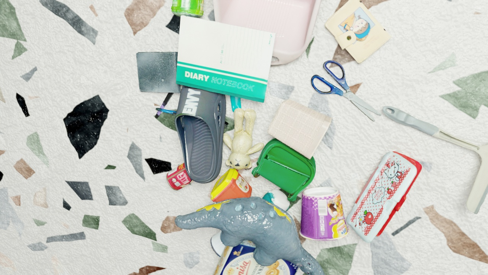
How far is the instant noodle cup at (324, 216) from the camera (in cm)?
79.8
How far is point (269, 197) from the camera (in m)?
0.831
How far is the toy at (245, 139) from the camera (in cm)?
81.6
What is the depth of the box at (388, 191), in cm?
76.0
